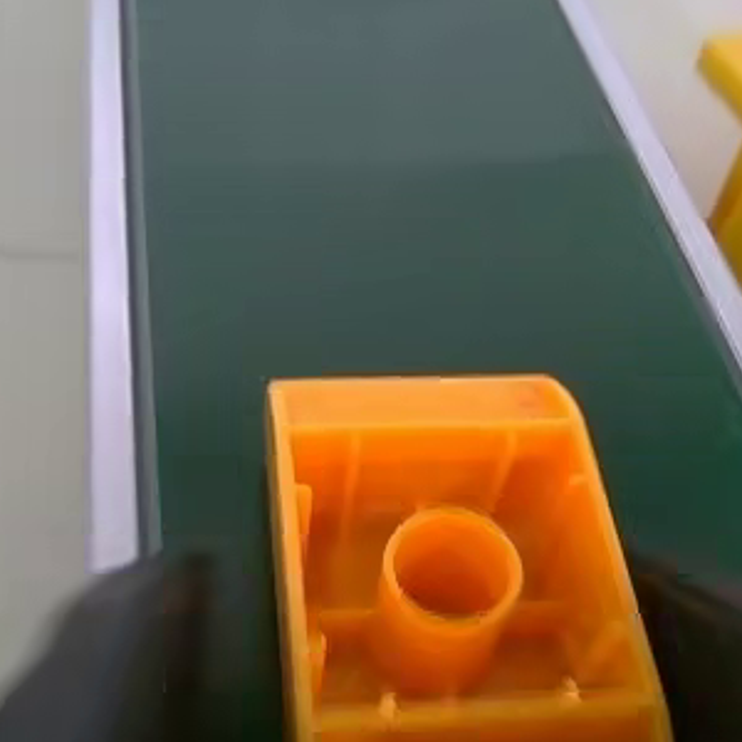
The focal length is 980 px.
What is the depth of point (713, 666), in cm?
8.4
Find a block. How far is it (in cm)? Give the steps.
Pixel: (473, 671)
Edges: (285, 681), (652, 656)
Size in the image = √((652 − 285)² + (681 − 656)²) = 368 px
Real size ≈ 3.3 cm
Distance from the camera = focal length × real size / size in the image = 980 × 3.3 / 368 = 8.8 cm
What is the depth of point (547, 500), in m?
0.106
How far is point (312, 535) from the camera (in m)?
0.107
